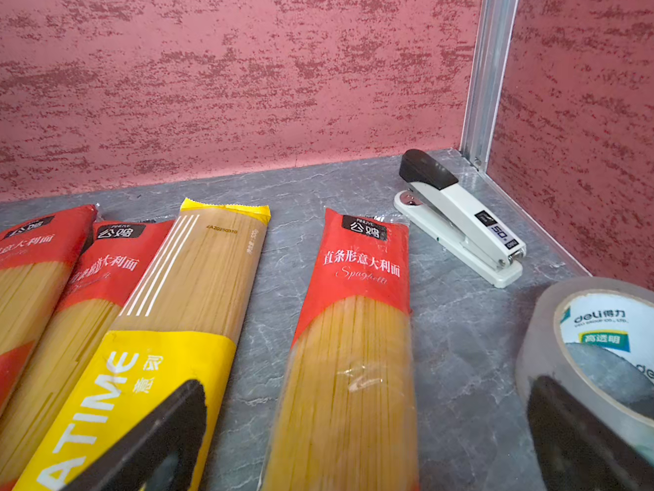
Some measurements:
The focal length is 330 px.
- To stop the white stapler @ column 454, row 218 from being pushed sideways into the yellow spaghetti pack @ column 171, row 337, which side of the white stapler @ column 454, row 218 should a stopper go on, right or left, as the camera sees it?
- left
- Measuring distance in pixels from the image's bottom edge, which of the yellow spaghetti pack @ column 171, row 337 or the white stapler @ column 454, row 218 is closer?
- the yellow spaghetti pack
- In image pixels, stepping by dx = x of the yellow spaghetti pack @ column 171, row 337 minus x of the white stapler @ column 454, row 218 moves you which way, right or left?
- left
